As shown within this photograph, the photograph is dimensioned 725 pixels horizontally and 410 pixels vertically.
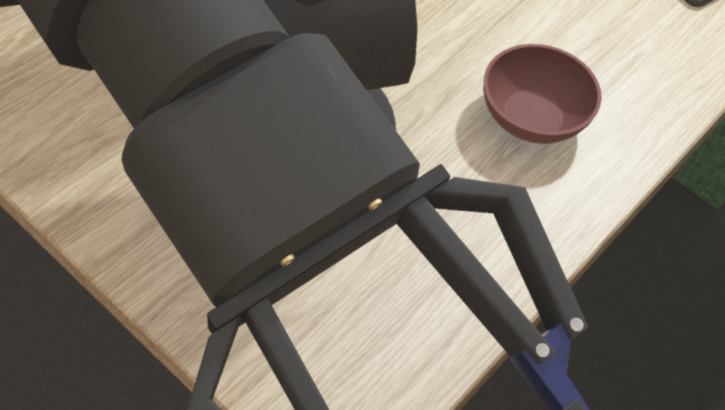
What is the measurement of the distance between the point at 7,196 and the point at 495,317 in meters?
0.436

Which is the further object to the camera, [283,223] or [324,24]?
[324,24]

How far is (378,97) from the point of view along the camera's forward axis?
65.0 cm

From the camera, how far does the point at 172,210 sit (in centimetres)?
28.3

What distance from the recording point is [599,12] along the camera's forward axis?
766 millimetres

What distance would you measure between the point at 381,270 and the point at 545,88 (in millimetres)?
209

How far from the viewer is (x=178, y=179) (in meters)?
0.281

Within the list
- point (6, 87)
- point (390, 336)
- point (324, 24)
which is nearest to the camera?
point (324, 24)

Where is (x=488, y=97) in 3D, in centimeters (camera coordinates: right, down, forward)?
(9.2, -7.8, 66.0)

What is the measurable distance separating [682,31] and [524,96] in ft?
0.547

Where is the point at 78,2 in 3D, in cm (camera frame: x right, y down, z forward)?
(-9.3, -6.6, 29.7)

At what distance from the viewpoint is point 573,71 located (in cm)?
69.3

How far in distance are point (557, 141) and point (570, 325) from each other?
0.378 m

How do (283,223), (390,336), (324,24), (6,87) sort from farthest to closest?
(6,87)
(390,336)
(324,24)
(283,223)

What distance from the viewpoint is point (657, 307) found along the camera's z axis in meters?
1.529

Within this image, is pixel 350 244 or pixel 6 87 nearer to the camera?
pixel 350 244

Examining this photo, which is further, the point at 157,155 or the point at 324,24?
the point at 324,24

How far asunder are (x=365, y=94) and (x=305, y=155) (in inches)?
1.30

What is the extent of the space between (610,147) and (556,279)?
0.409 meters

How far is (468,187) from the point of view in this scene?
30.8 cm

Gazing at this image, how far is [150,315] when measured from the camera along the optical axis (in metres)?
0.582

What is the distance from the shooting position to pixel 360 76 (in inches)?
20.83

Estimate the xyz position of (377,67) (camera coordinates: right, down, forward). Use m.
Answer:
(0.009, -0.079, 0.525)
